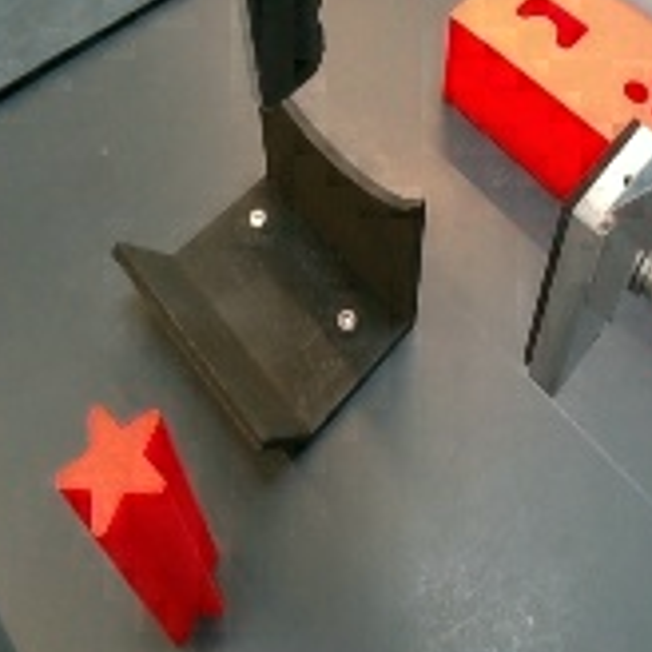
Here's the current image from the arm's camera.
how far away is the spot at pixel x=208, y=646 from the camera in this shot
In inches, please. Return JSON.
Answer: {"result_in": 10.9}
what's the real distance the spot at pixel x=566, y=407 to the spot at pixel x=200, y=487
In inches, please. Return JSON.
Answer: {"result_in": 7.4}
Which of the spot at pixel x=41, y=113 and the spot at pixel x=522, y=506 is at the greater distance from the camera? Return JSON.
Answer: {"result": "spot at pixel x=41, y=113"}
Quick one: depth of the spot at pixel x=200, y=487? In inches, please. Return JSON.
Answer: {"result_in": 12.1}
What depth would a depth sensor at the camera report for the spot at pixel x=566, y=407? In inches, please. Return JSON.
Answer: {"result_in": 12.4}
